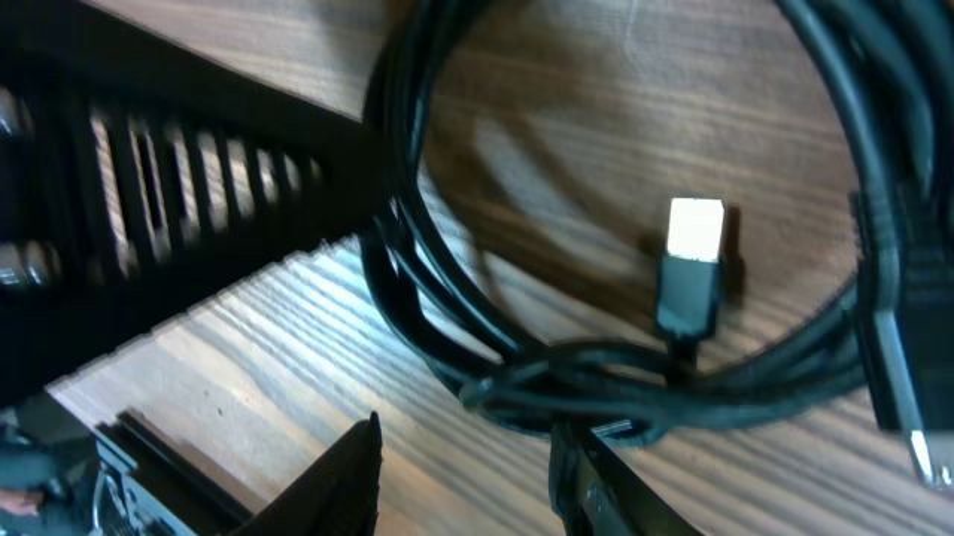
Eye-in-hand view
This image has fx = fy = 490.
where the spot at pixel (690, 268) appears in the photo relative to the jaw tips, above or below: above
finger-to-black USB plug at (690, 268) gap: 6.4 centimeters
